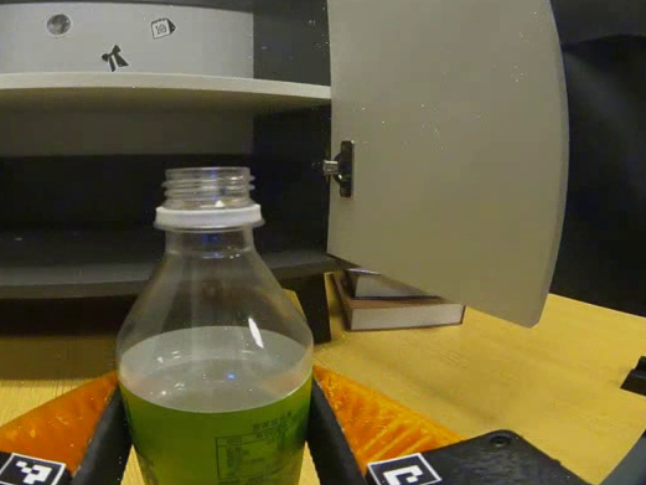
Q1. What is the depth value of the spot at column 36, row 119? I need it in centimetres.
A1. It's about 42.1 cm away.

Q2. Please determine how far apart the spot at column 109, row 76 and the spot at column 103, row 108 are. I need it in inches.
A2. Just about 7.0 in.

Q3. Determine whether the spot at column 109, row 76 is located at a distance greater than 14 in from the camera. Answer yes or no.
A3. No.

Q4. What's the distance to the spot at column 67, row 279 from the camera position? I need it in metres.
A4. About 0.316 m.

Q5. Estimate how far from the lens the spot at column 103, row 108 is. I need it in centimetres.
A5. About 41.2 cm.

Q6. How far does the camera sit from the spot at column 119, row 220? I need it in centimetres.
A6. Looks like 53.9 cm.

